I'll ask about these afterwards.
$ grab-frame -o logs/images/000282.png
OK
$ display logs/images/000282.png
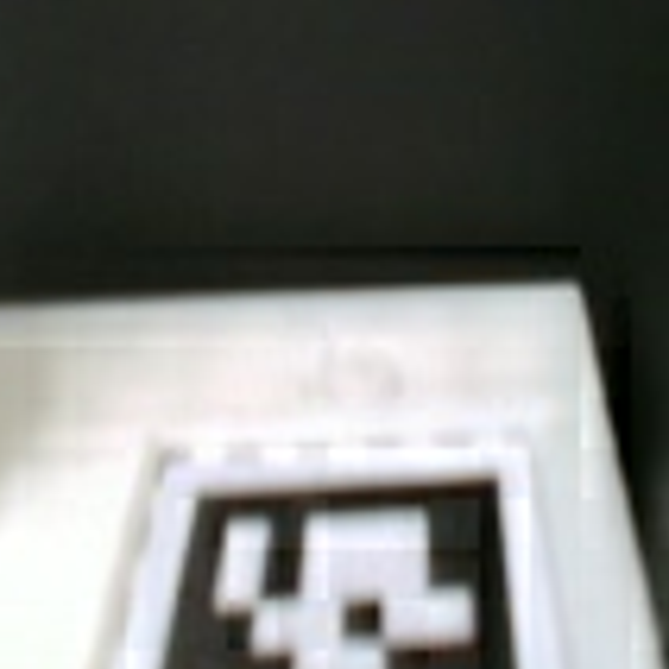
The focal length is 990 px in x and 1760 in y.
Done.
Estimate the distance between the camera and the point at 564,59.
0.079 m.
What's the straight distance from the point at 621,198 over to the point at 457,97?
0.015 m.
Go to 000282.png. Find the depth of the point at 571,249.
0.083 m.
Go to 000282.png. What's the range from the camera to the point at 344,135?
0.083 m.
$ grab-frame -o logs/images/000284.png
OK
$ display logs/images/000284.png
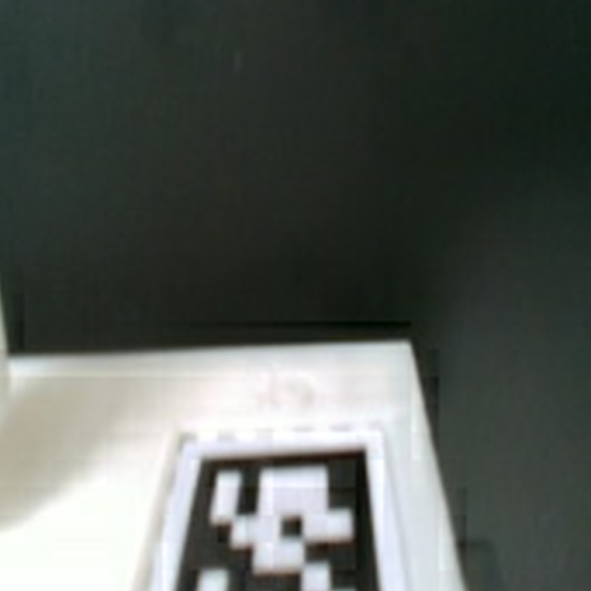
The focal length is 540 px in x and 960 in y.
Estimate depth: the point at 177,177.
0.095 m.
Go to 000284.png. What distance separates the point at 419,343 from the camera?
0.098 m.
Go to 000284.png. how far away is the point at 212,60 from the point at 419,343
0.046 m.
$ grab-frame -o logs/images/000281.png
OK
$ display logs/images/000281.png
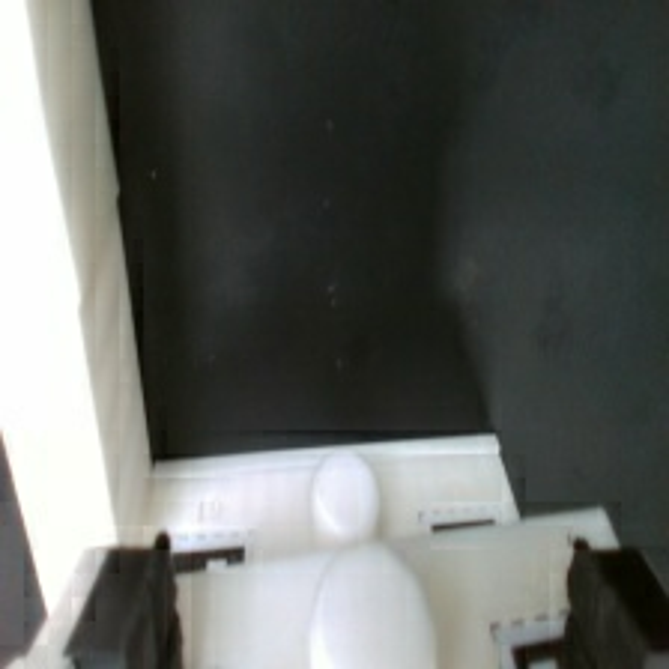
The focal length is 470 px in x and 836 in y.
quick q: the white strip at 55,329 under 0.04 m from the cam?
No.
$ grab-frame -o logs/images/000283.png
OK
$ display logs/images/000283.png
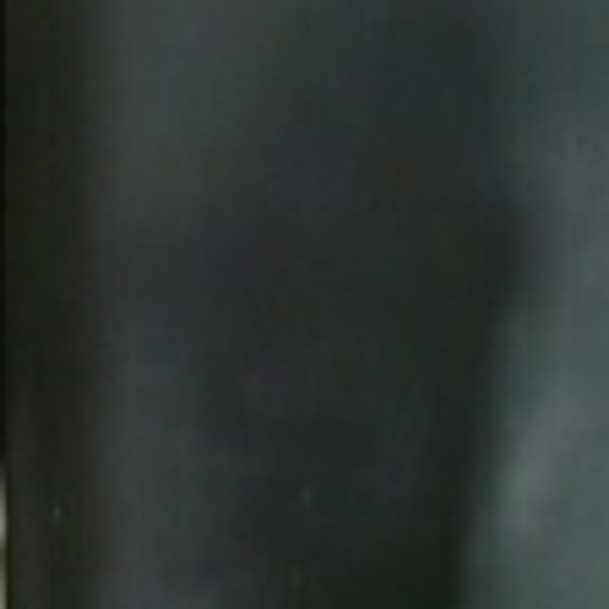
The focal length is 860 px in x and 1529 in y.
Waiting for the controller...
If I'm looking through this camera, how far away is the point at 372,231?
0.139 m.
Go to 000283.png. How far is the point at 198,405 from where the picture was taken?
0.150 m.
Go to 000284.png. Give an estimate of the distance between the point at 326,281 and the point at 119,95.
0.039 m.
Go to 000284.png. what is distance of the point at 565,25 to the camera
0.088 m.
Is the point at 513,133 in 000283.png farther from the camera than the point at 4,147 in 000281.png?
Yes.
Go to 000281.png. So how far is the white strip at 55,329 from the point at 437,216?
0.096 m.
